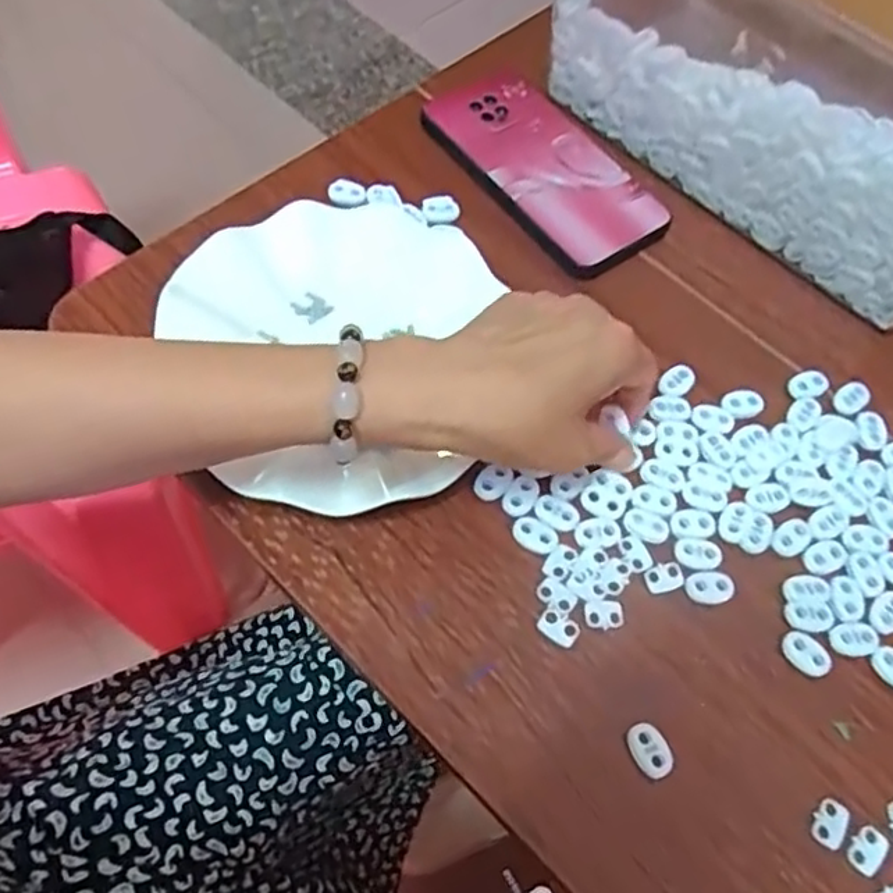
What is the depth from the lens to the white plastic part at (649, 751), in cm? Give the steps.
Edges: (634, 724), (665, 777)
Real size across the line of sight ≈ 2.7 cm
Size in the image = √((665 − 634)² + (777 − 724)²) = 61 px
Focal length ≈ 820 px
Depth = focal length × real size / size in the image = 820 × 2.7 / 61 = 36.3 cm
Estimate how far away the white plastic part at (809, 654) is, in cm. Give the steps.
Edges: (782, 638), (829, 670)
Real size across the line of sight ≈ 2.7 cm
Size in the image = √((829 − 782)² + (670 − 638)²) = 57 px
Depth = focal length × real size / size in the image = 820 × 2.7 / 57 = 38.8 cm
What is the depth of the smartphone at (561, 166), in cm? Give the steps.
Edges: (460, 88), (628, 257)
Real size across the line of sight ≈ 14.9 cm
Size in the image = √((628 − 460)² + (257 − 88)²) = 238 px
Depth = focal length × real size / size in the image = 820 × 14.9 / 238 = 51.3 cm
